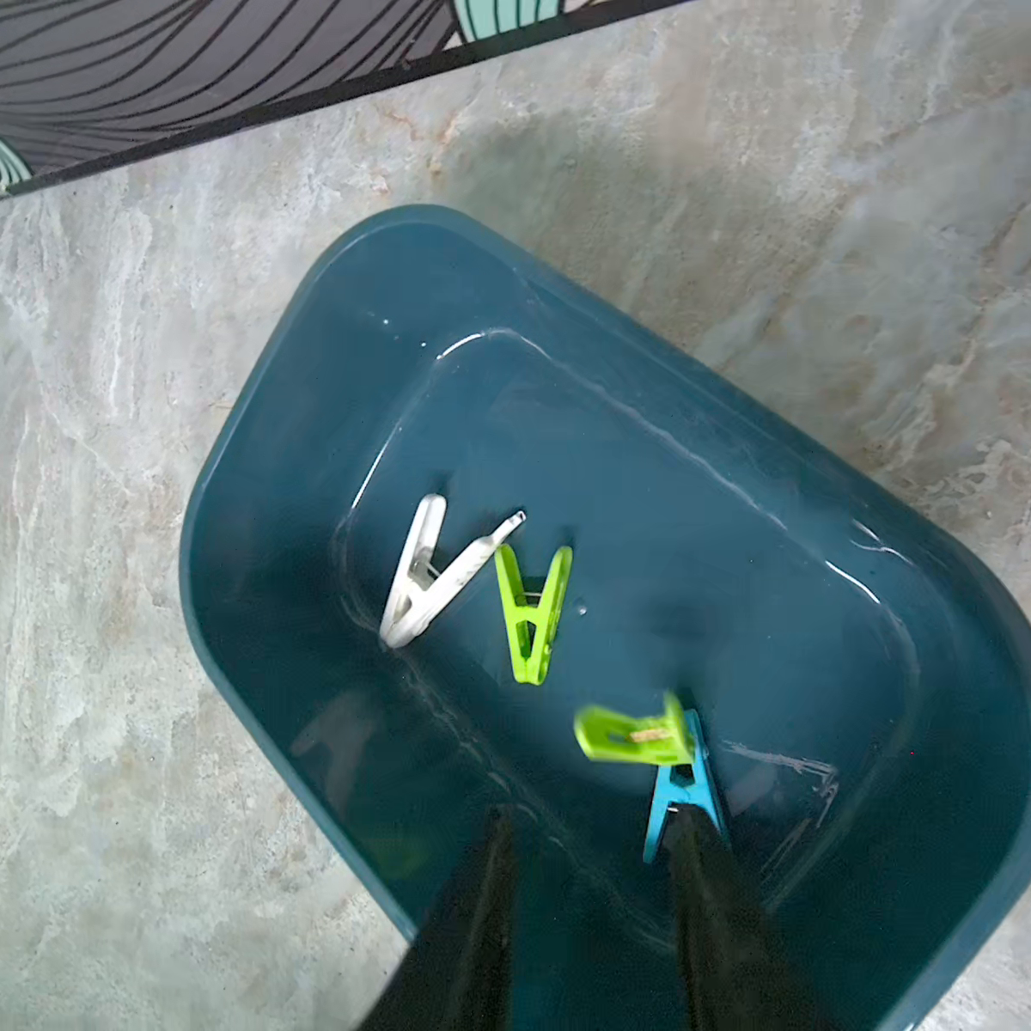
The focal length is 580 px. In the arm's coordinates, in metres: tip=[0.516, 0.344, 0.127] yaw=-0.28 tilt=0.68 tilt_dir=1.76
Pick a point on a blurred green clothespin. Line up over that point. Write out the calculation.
Blurred green clothespin: pixel (625, 736)
Spot straight below the gripper: (687, 713)
Error right in the picture ≈ -0.021 m
Error up in the picture ≈ -0.009 m
Picture right, in the arm's axes = (cos(yaw), sin(yaw)) = (cos(-0.28), sin(-0.28)) = (0.961, -0.276)
Picture up, in the arm's axes = (-sin(yaw), cos(yaw)) = (0.276, 0.961)
Move = error right × picture right + error up × picture up = -0.021 × (0.961, -0.276) + (-0.009) × (0.276, 0.961) = (-0.023, -0.003) m
New position = tip + move = (0.516, 0.344) + (-0.023, -0.003) = (0.493, 0.341) m
Distance to move = √((-0.023)² + (-0.003)²) = 0.023 m
Lined up to begin with (within 0.02 m)? 0.023 ≥ 0.02, so no
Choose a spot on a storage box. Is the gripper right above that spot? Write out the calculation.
Storage box: pixel (295, 402)
Spot straight below the gripper: (687, 713)
Error right in the picture ≈ -0.143 m
Error up in the picture ≈ 0.104 m
Picture right, in the arm's axes = (cos(yaw), sin(yaw)) = (cos(-0.28), sin(-0.28)) = (0.961, -0.276)
Picture up, in the arm's axes = (-sin(yaw), cos(yaw)) = (0.276, 0.961)
Move = error right × picture right + error up × picture up = -0.143 × (0.961, -0.276) + 0.104 × (0.276, 0.961) = (-0.109, 0.139) m
New position = tip + move = (0.516, 0.344) + (-0.109, 0.139) = (0.407, 0.483) m
Distance to move = √((-0.109)² + 0.139²) = 0.177 m
Lined up (within 0.02 m)? 0.177 ≥ 0.02, so no
